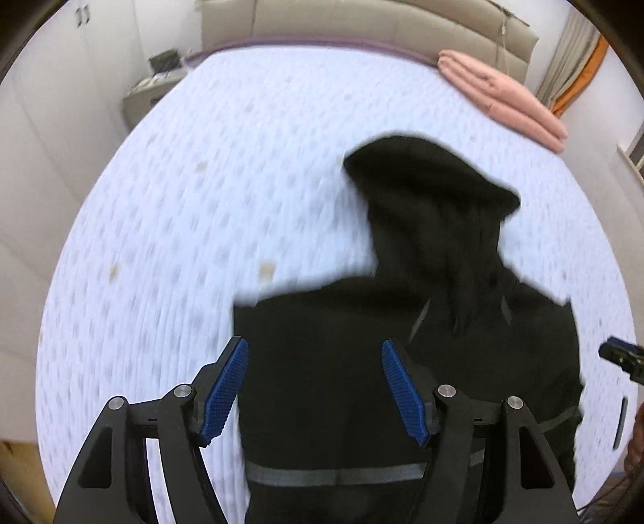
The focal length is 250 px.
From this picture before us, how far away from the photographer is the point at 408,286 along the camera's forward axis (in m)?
0.253

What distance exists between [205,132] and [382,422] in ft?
1.802

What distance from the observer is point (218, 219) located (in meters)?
0.310

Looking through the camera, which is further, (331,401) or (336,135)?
(336,135)

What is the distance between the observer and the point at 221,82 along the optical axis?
532 millimetres

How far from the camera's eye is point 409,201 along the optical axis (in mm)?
294

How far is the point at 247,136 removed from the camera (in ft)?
1.311

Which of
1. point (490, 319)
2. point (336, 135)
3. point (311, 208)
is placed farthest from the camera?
point (336, 135)

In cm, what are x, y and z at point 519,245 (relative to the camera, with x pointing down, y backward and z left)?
(-5.7, -35.9, -38.5)

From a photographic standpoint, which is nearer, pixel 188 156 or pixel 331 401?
pixel 331 401

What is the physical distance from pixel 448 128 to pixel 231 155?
55.0cm

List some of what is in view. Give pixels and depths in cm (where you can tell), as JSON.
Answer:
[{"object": "folded pink blanket", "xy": [499, 96]}, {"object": "black hooded jacket", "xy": [402, 306], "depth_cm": 25.1}, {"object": "beige headboard", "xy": [362, 24]}, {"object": "small nightstand", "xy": [148, 88]}, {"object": "white patterned bed", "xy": [201, 201], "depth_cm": 32.2}]

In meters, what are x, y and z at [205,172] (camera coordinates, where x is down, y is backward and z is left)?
(-0.166, -0.349, 0.183)

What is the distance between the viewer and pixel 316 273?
28.9 centimetres

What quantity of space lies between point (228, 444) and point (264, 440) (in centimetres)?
5.1

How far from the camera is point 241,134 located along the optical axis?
1.320 feet

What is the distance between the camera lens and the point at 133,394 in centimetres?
19.9

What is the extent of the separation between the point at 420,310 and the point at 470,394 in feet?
0.372
